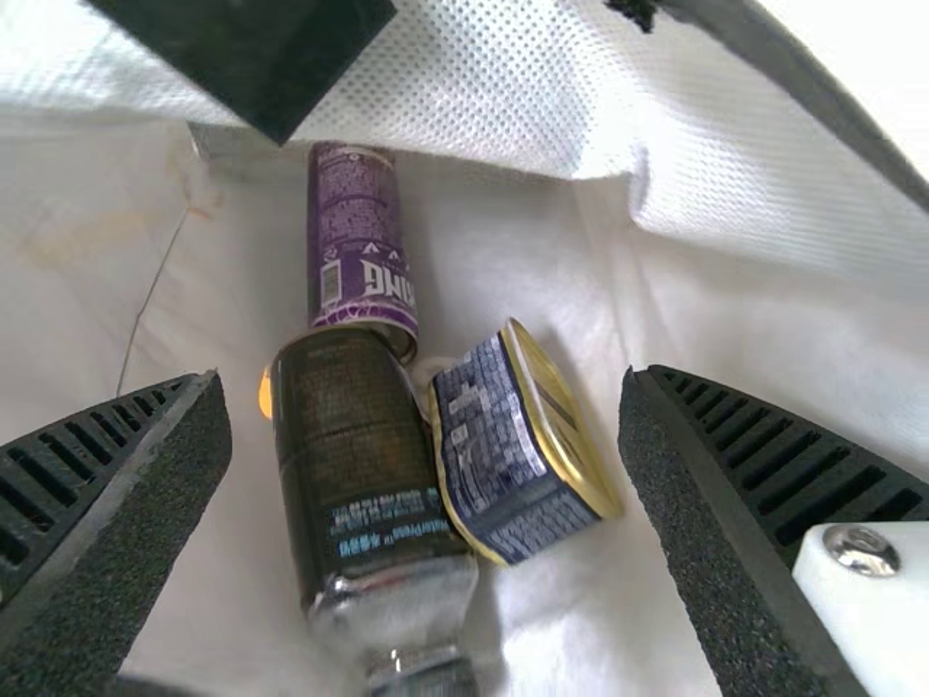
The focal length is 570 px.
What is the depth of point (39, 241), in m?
0.383
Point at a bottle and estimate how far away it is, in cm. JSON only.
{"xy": [356, 463], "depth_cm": 21.4}
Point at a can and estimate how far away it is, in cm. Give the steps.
Position in the image: (362, 241)
Edges: (307, 253), (404, 253)
Span in pixels = 404 - 307 = 97 px
Physical span: about 5.3 cm
Depth = focal length * physical span / span in pixels = 570 * 5.3 / 97 = 31.1 cm
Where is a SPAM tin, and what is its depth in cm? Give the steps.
Position in the image: (502, 443)
Edges: (462, 361), (556, 541)
Span in pixels = sqrt((556 - 462)^2 + (541 - 361)^2) = 203 px
Physical span: about 8.6 cm
Depth = focal length * physical span / span in pixels = 570 * 8.6 / 203 = 24.1 cm
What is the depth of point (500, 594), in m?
0.247
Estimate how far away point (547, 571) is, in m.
0.252
